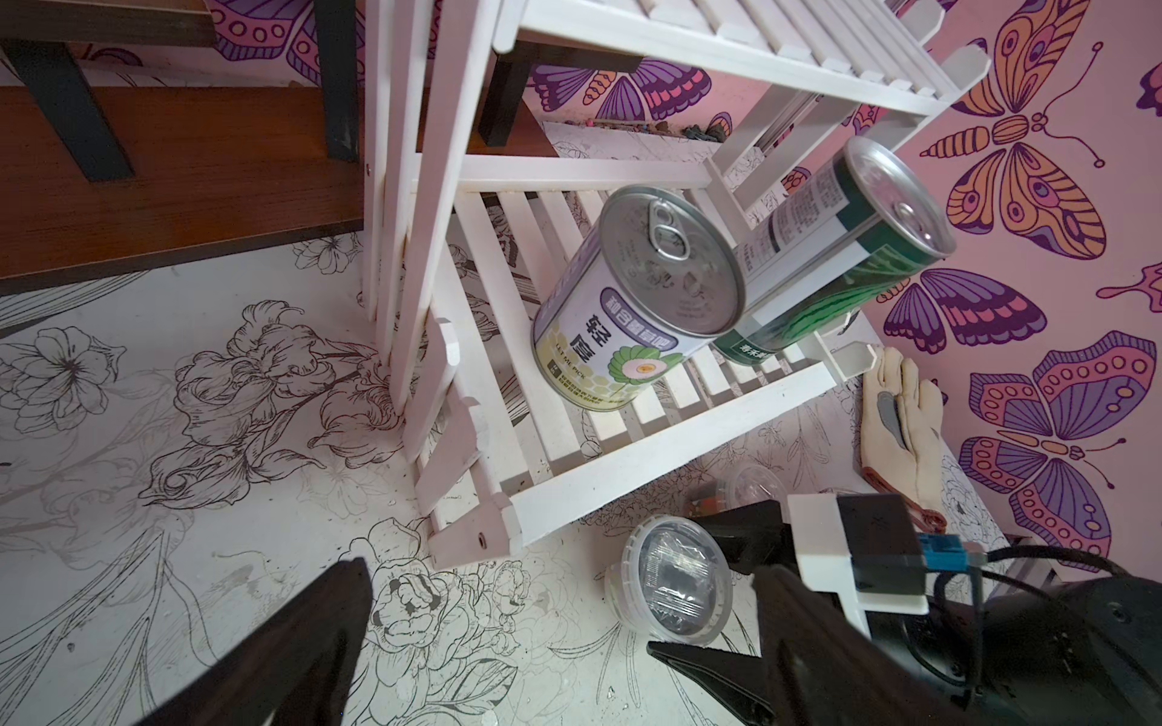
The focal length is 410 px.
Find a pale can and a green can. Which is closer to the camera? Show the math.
Pale can: at (647, 296), depth ≈ 16.0 cm
Green can: at (857, 230), depth ≈ 19.9 cm
Compare the depths: 16.0 < 19.9
Closer to the camera: pale can
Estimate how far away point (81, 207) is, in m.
0.267
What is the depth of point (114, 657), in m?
0.205
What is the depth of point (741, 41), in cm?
13.4
